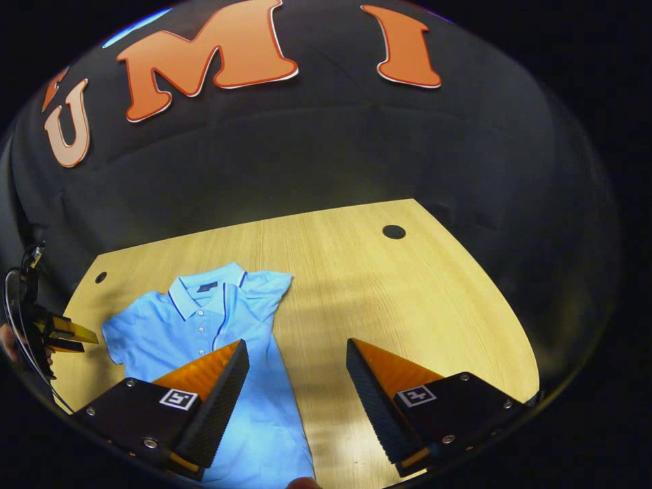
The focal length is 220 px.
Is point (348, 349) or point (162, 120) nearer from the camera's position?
point (348, 349)

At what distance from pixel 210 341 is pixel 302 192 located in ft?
1.307

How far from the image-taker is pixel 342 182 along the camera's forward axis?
48.8 cm

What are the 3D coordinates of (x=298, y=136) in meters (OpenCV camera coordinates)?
(-0.045, -0.237, 0.374)

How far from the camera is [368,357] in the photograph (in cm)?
11.3

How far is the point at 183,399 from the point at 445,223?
2.286ft

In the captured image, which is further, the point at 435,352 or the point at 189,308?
the point at 189,308

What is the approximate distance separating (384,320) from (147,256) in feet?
1.983

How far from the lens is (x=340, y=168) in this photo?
0.453 meters

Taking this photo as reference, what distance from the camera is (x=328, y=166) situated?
1.457ft

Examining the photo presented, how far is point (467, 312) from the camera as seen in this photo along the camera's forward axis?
0.288 m

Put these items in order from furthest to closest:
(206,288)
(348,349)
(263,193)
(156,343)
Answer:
(263,193) > (206,288) > (156,343) > (348,349)

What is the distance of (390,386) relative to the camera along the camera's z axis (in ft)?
0.265

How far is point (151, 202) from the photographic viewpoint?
405 millimetres

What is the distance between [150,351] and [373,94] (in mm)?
647

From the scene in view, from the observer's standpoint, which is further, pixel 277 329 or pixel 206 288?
pixel 206 288

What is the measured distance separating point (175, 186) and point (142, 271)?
0.854 ft

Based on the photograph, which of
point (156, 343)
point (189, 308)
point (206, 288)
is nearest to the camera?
point (156, 343)

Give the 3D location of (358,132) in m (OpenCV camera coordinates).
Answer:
(0.073, -0.252, 0.384)

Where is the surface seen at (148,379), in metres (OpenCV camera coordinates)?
(-0.250, 0.228, 0.178)

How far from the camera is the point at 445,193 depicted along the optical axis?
0.539 meters

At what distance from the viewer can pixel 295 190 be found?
0.486m

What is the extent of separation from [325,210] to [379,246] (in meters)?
0.194
